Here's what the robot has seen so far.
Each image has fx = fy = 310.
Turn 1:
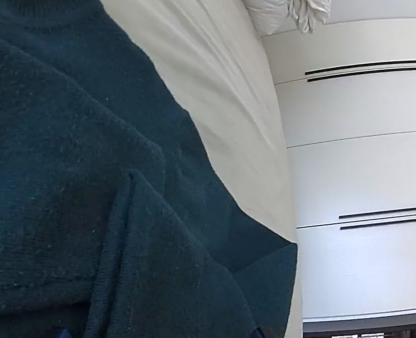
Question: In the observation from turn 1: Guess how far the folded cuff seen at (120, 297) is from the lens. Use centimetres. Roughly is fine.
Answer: 12cm.

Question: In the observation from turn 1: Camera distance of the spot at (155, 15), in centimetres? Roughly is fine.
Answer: 28cm.

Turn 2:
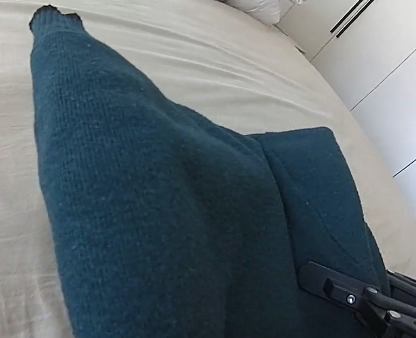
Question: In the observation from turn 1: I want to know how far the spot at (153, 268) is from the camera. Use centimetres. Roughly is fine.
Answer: 14cm.

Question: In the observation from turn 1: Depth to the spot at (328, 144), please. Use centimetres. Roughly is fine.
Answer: 173cm.

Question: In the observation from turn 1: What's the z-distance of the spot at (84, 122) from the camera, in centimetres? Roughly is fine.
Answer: 13cm.

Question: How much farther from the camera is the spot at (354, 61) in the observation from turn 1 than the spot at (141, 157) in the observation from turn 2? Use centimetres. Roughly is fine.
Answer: 174cm.

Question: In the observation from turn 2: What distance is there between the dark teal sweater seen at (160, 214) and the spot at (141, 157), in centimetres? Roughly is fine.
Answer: 2cm.

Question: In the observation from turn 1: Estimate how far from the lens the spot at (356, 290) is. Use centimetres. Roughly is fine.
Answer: 141cm.

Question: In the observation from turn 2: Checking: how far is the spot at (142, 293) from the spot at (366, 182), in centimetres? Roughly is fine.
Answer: 72cm.

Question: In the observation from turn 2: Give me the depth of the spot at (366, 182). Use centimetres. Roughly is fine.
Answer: 67cm.

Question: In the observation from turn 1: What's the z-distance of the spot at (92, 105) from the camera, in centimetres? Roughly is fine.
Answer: 14cm.

